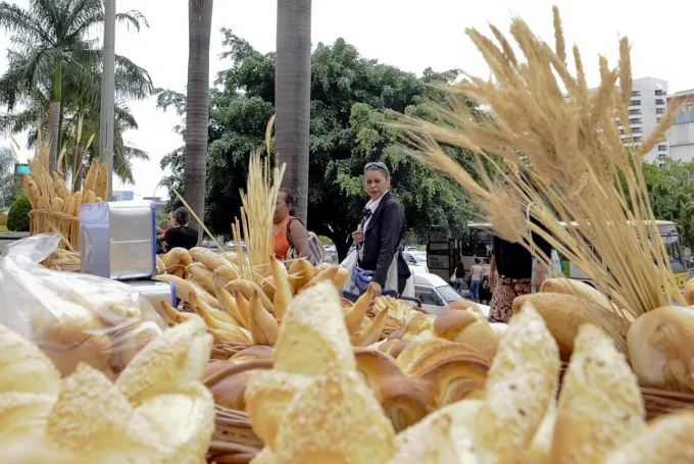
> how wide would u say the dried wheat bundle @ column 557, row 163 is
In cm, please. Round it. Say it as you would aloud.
thirty-four centimetres
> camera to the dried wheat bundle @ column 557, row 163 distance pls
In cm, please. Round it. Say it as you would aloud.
one hundred twenty-five centimetres
